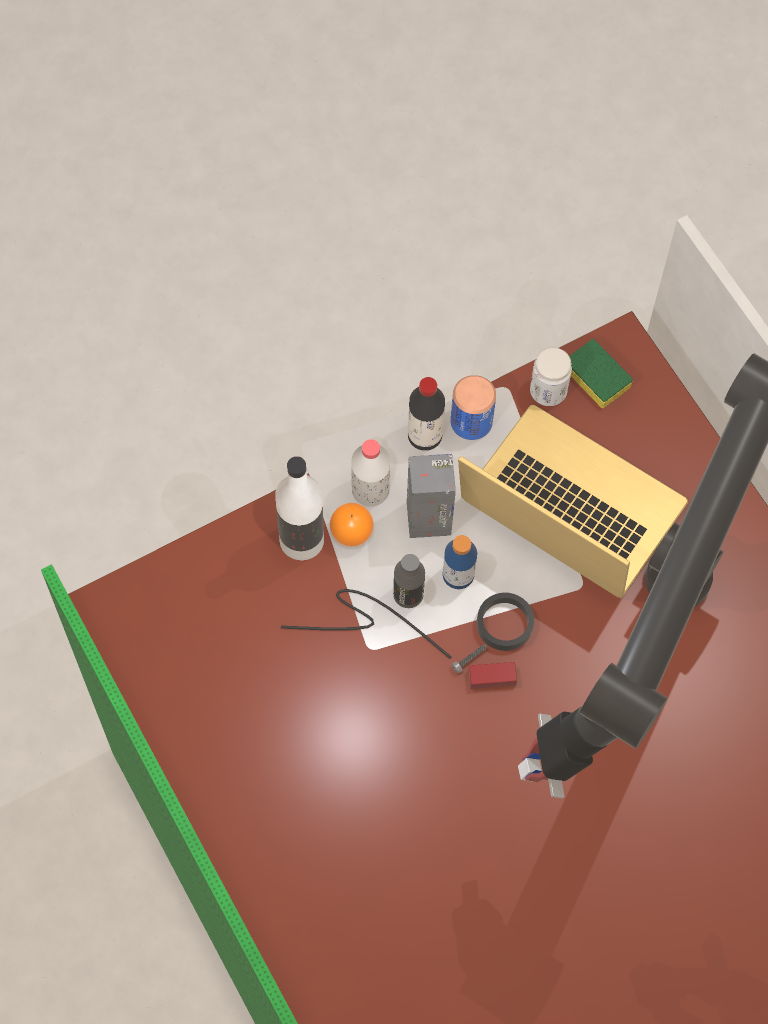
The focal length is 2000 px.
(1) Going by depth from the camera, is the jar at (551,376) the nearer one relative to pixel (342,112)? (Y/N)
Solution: Y
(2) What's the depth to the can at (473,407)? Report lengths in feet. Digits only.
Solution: 11.2
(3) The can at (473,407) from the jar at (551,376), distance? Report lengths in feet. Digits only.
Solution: 0.5
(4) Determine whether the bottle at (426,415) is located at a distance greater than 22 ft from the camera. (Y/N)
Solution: N
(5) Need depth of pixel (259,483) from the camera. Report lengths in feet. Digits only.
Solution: 14.6
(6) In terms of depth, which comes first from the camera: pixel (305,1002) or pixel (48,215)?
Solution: pixel (305,1002)
